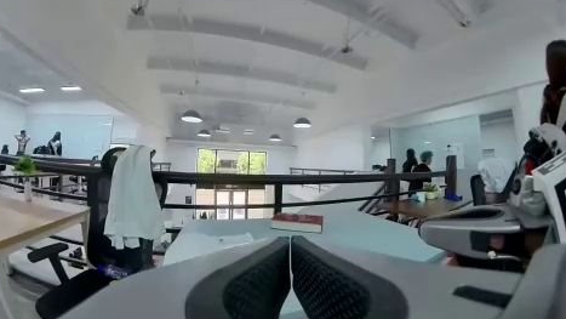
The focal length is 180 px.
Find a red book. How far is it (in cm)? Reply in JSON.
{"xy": [298, 223], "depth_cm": 92.1}
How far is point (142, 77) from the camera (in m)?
3.631
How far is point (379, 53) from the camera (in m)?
3.806
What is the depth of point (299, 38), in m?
3.616
